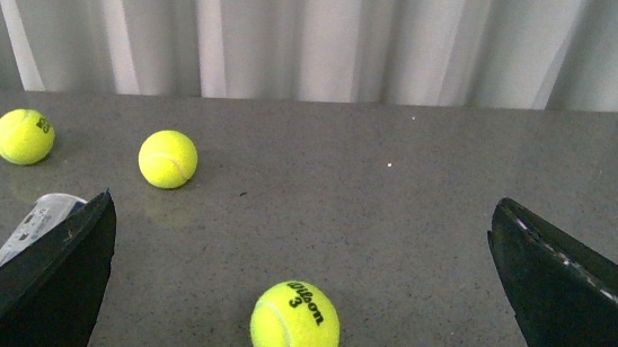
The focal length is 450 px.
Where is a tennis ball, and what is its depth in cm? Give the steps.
Location: (296, 326)
Edges: (249, 326), (340, 326)
Span in pixels = 340 - 249 = 91 px
Real span ≈ 6.8 cm
Depth = focal length · real span / span in pixels = 450 · 6.8 / 91 = 33.6 cm
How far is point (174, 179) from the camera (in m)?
0.511
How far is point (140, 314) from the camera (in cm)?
38.8
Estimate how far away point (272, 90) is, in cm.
73.9
